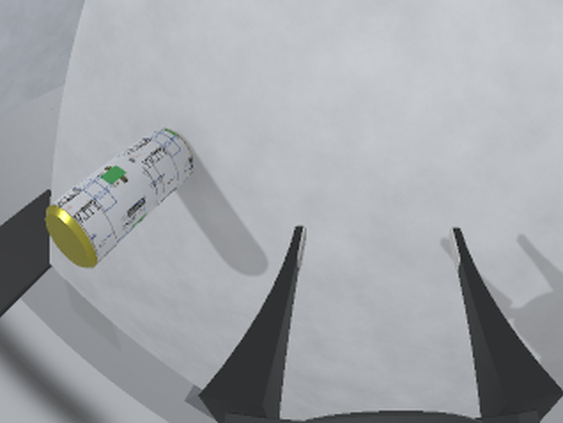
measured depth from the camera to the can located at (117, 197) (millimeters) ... 269
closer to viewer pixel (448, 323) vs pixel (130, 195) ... pixel (130, 195)
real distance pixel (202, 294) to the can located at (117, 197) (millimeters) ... 228
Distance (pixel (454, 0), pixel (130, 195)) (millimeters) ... 253
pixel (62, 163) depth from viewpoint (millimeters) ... 451
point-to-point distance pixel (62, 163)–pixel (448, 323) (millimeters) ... 472
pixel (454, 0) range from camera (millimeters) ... 189
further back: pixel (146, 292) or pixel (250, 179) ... pixel (146, 292)
